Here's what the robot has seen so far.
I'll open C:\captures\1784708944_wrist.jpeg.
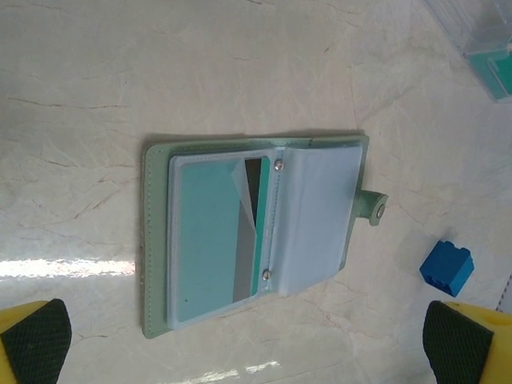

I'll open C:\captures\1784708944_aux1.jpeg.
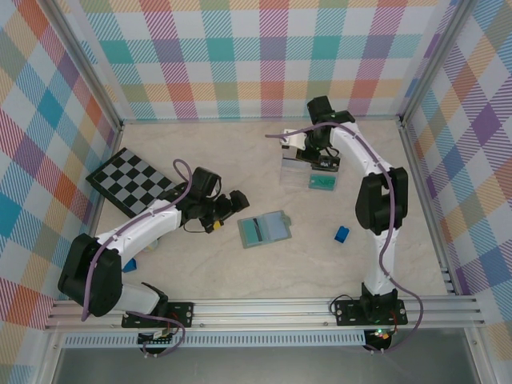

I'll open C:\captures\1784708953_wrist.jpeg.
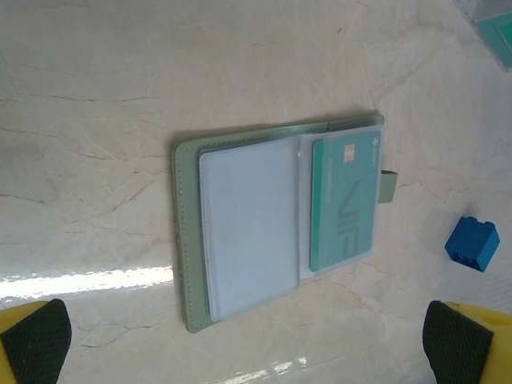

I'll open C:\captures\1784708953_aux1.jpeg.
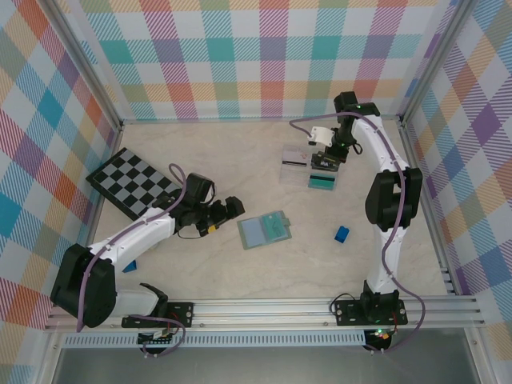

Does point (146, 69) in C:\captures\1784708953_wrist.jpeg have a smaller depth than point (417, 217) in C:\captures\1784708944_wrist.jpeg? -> Yes.
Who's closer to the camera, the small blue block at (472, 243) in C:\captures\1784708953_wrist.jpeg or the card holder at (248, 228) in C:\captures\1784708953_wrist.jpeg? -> card holder
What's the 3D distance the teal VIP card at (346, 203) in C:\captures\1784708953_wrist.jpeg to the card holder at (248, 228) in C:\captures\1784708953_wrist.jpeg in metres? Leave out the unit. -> 0.073
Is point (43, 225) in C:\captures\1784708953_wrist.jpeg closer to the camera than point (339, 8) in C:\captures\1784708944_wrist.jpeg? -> Yes.
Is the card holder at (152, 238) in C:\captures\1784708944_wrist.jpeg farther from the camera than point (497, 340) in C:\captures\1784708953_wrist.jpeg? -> Yes.
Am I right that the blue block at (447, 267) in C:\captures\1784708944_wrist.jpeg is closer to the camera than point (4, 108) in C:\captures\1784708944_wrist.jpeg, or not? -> No.
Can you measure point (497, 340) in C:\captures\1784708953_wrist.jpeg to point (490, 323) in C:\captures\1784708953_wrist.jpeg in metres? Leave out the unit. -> 0.008
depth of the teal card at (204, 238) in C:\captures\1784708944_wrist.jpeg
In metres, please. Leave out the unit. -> 0.186
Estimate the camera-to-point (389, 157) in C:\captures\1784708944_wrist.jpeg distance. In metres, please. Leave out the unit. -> 0.281
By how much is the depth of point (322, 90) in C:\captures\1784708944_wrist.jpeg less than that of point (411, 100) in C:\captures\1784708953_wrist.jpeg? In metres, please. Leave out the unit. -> 0.057
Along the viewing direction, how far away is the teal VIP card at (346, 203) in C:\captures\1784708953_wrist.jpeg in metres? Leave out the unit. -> 0.234
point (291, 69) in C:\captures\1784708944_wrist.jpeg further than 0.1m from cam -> Yes.
